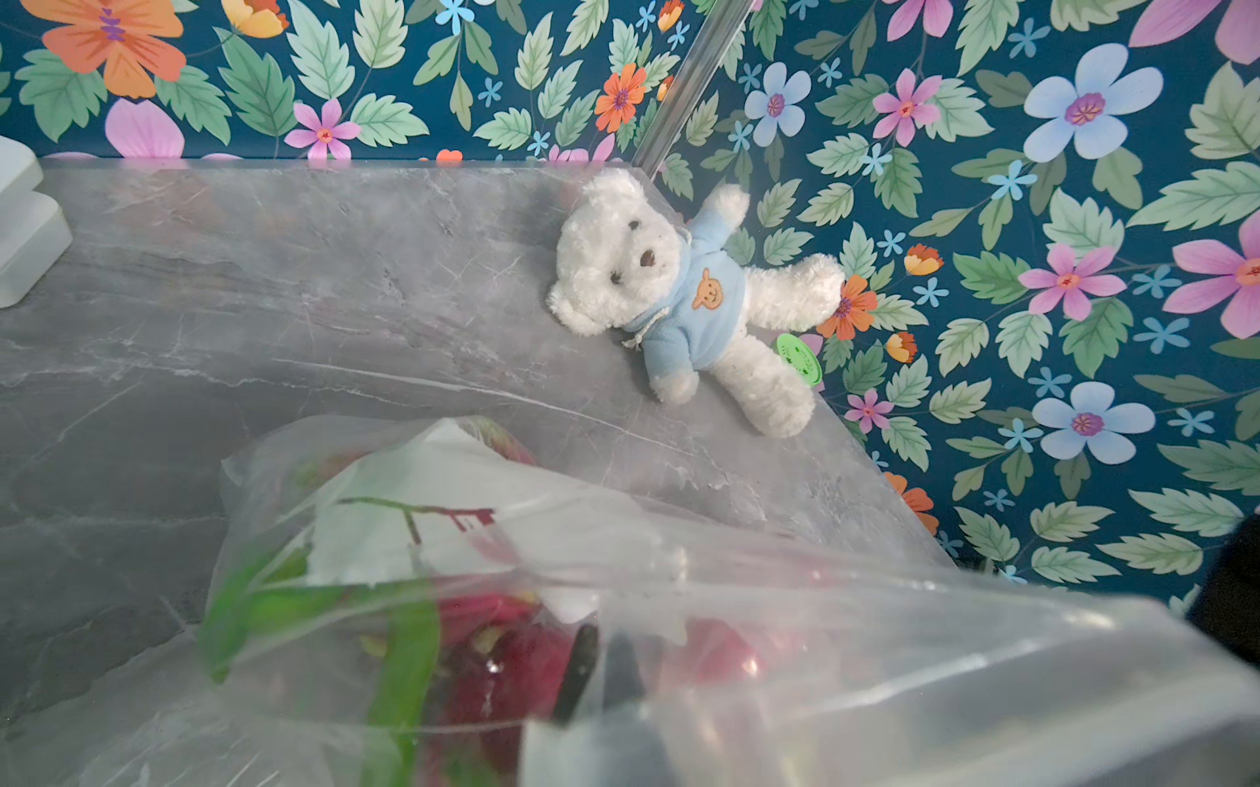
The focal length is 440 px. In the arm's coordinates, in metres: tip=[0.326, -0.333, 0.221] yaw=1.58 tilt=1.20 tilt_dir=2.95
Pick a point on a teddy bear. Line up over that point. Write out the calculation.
Teddy bear: at (650, 277)
Spot straight below the gripper: (439, 726)
Offset right in the image ≈ 0.094 m
Offset up in the image ≈ 0.303 m
Image right, in the arm's axes = (cos(yaw), sin(yaw)) = (cos(1.58), sin(1.58)) = (-0.009, 1.000)
Image up, in the arm's axes = (-sin(yaw), cos(yaw)) = (-1.000, -0.009)
Move = offset right · image right + offset up · image up = 0.094 · (-0.009, 1.000) + 0.303 · (-1.000, -0.009) = (-0.304, 0.091) m
Goal = tip + move = (0.326, -0.333) + (-0.304, 0.091) = (0.022, -0.242) m
Distance to move = √((-0.304)² + 0.091²) = 0.317 m
Lined up already (within 0.02 m)? 0.317 ≥ 0.02, so no
